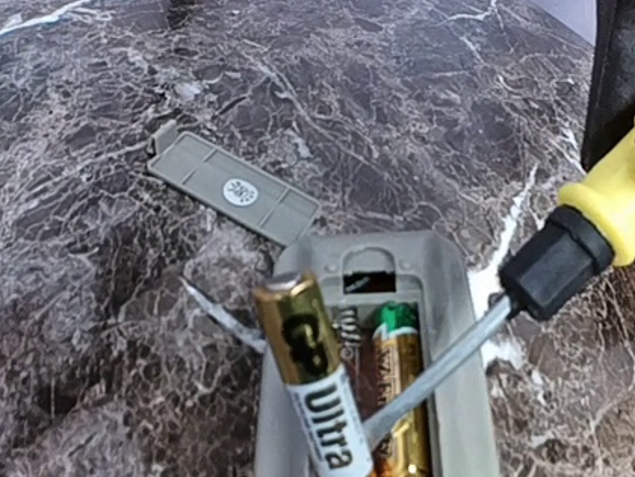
I'd like to know how much farther the spot at pixel x=226, y=14 is than the spot at pixel x=9, y=388 from where the camera is. Roughly is fine.
Answer:
About 5 in.
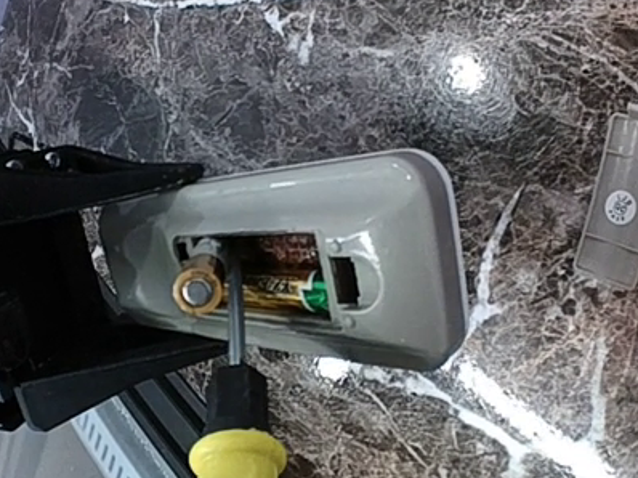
I'd like to know how much farther the spot at pixel x=247, y=4 is than the spot at pixel x=151, y=215 from where the camera is. Roughly is fine.
Answer:
About 5 in.
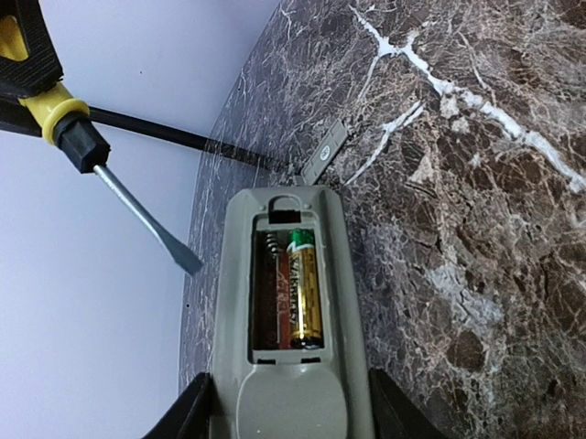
I'd like to know how much farther the spot at pixel x=27, y=244 is than the spot at pixel x=457, y=30 from where the camera is. Roughly is fine.
Answer:
About 16 in.
